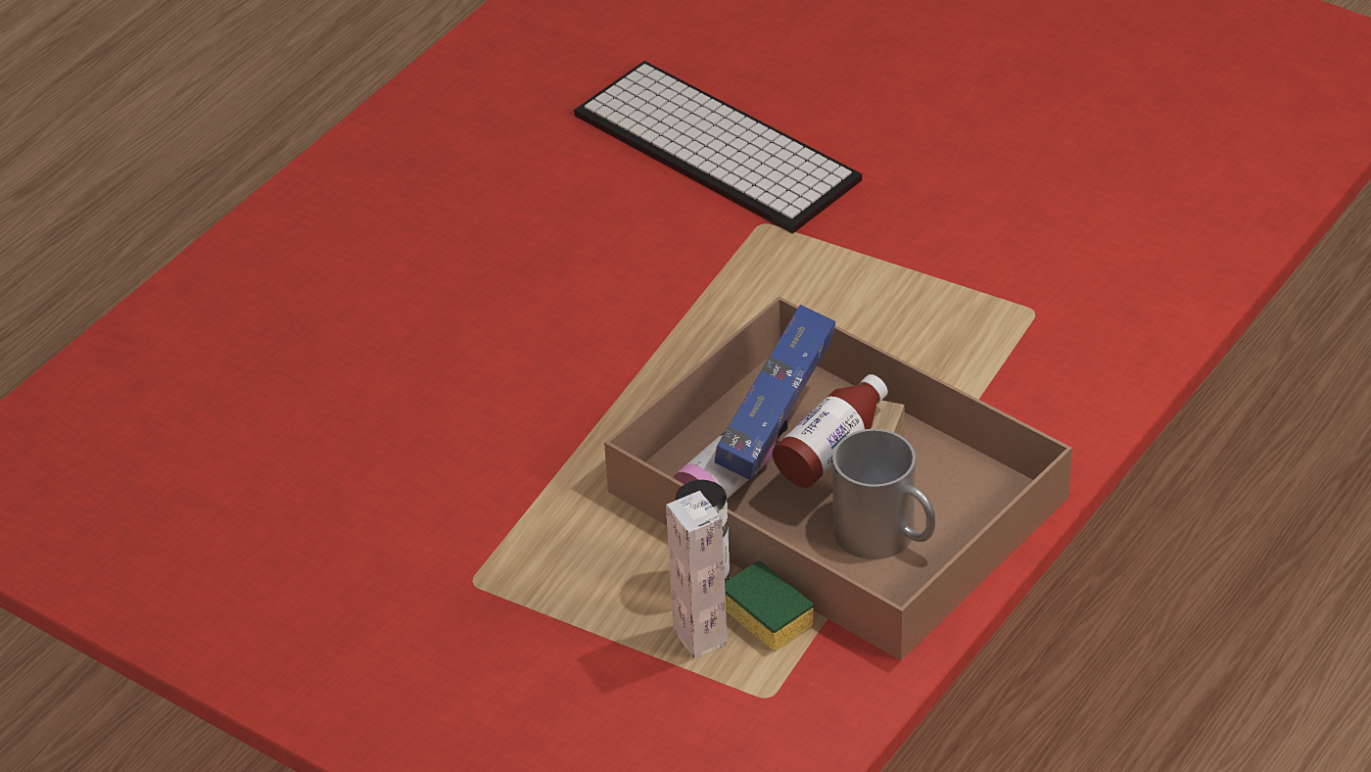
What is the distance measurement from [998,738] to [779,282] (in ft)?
2.548

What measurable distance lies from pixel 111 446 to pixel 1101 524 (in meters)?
1.498

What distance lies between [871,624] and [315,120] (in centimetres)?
214.2

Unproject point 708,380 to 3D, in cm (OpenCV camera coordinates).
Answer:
(2.6, -0.6, 344.3)

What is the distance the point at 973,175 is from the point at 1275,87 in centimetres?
41.6

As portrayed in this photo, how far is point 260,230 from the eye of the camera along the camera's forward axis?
12.240ft

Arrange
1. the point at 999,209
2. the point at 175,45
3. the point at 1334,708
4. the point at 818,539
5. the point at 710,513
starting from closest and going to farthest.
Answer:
the point at 710,513 → the point at 818,539 → the point at 999,209 → the point at 1334,708 → the point at 175,45

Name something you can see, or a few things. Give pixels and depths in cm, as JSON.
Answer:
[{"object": "keyboard", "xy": [719, 146], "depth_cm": 378.9}]

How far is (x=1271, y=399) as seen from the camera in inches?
176.95

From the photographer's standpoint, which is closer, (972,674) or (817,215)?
(817,215)

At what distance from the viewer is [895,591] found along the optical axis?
10.678 feet

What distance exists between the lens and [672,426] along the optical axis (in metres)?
3.424

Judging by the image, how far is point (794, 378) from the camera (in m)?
3.335

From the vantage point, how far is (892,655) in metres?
3.192

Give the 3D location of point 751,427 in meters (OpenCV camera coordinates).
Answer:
(0.070, 0.044, 3.303)

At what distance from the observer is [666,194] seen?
147.73 inches

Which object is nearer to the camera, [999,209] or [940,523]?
[940,523]

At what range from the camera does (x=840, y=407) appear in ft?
10.854
